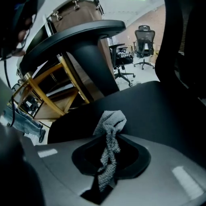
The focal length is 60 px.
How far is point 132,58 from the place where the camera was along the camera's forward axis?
0.805 metres

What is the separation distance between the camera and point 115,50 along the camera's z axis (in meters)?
0.661

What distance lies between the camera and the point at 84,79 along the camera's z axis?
48.4 centimetres

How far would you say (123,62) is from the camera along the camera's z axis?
2.720 feet

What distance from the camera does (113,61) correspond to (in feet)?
2.529

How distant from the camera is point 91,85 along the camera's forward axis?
535 millimetres

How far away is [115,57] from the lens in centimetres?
72.0
